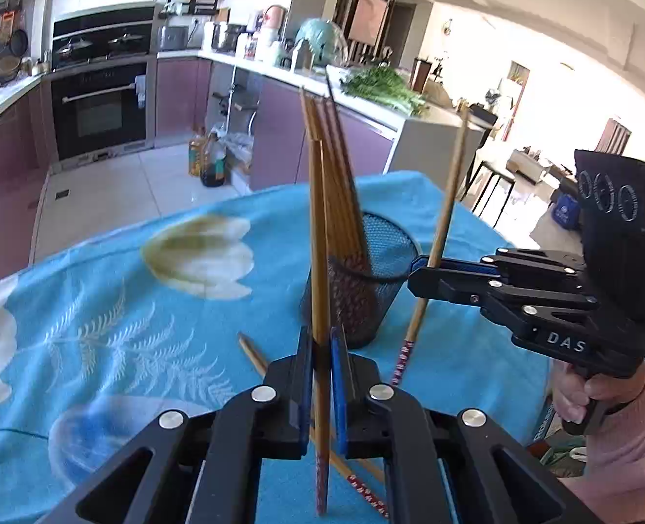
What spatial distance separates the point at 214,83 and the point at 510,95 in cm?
581.0

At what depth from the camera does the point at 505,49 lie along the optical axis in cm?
402.5

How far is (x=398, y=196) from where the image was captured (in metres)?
0.510

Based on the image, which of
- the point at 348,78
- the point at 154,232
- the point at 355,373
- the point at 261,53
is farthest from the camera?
the point at 261,53

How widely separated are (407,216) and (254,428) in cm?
45.1

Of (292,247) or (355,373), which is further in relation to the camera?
(292,247)

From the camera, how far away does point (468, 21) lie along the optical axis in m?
3.356

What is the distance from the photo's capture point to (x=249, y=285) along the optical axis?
297 mm

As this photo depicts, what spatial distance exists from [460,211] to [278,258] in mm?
384

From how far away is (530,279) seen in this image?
15.8 centimetres

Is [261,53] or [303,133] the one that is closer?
[303,133]

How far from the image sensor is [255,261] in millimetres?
323

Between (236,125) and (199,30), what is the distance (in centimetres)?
136.5

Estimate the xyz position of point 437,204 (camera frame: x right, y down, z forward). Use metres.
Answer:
(0.219, -0.108, 0.536)

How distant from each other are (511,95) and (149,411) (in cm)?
685.1

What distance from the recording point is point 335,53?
1.437 metres

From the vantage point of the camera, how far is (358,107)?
2.731 ft

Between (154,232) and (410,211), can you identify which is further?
(410,211)

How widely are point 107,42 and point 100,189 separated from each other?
116.2 centimetres

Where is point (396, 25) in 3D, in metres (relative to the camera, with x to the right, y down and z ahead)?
(1.040, -3.278, 3.113)

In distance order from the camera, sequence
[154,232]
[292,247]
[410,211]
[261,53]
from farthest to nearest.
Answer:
[261,53]
[410,211]
[292,247]
[154,232]

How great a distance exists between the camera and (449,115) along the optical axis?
107.7 centimetres

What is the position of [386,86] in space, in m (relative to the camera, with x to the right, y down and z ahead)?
(0.205, -0.558, 0.826)
